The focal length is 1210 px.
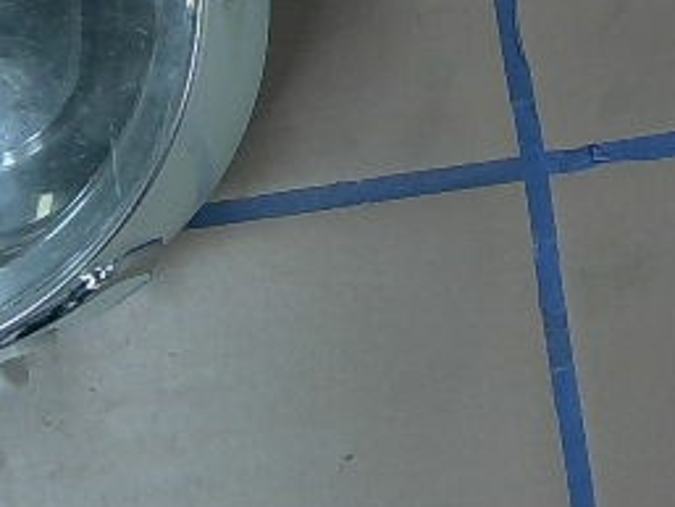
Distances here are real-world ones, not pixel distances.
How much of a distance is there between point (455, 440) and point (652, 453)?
0.081 metres

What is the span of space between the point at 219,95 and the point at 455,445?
0.619ft

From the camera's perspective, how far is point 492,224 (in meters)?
0.501

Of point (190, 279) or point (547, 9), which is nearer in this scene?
point (547, 9)

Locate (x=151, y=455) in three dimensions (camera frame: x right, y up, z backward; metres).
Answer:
(-0.079, -0.085, -0.530)

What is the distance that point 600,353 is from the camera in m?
0.505

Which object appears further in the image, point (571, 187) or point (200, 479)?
point (200, 479)

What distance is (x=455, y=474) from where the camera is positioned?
518 mm

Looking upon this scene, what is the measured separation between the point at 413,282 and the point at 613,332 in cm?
8.4

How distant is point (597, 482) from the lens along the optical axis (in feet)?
1.683

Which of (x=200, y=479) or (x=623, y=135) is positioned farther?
(x=200, y=479)

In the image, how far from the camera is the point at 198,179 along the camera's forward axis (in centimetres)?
45.5

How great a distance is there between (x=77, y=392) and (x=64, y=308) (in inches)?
4.94

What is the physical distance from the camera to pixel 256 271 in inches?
20.21

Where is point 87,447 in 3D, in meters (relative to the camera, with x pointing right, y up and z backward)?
(-0.106, -0.082, -0.532)

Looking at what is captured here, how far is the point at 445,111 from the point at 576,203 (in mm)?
66

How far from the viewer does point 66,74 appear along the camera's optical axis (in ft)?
1.542

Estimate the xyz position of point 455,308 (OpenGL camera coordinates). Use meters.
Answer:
(0.049, -0.023, -0.508)

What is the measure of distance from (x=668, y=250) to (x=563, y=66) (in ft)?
0.284

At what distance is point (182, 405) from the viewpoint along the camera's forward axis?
52.5 centimetres

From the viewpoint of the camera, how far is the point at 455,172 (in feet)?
1.637
